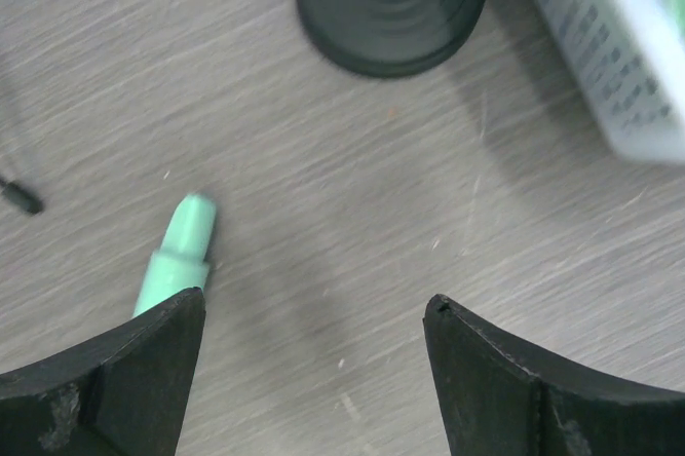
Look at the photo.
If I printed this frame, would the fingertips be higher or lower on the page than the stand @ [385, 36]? lower
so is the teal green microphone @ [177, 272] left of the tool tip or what yes
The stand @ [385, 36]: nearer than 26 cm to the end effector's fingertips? yes
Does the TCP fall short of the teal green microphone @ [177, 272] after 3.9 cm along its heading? yes
